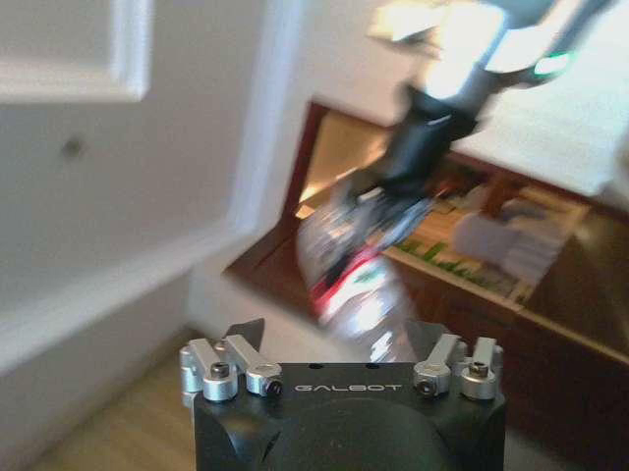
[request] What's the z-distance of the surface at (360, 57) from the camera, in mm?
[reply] ~1650 millimeters
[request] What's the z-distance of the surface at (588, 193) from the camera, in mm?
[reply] ~1470 millimeters
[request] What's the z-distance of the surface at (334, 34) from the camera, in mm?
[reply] ~1659 millimeters
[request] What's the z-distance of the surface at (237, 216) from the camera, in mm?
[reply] ~2252 millimeters
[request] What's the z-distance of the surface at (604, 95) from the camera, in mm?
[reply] ~1332 millimeters
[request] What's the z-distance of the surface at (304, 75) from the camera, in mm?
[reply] ~1783 millimeters
